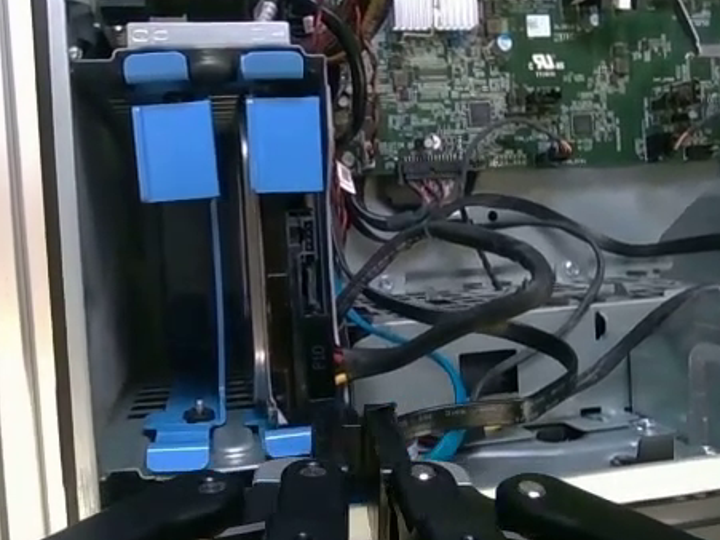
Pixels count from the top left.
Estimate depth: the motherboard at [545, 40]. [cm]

The depth is 33.8 cm.

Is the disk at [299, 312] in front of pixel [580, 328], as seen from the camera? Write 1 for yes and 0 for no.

1

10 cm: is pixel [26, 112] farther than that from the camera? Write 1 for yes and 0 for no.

1

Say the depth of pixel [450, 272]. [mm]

I'd estimate 344 mm.

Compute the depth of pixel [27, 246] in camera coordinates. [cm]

It's roughly 29.4 cm from the lens.

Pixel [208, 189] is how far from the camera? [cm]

Maybe 16.8 cm.

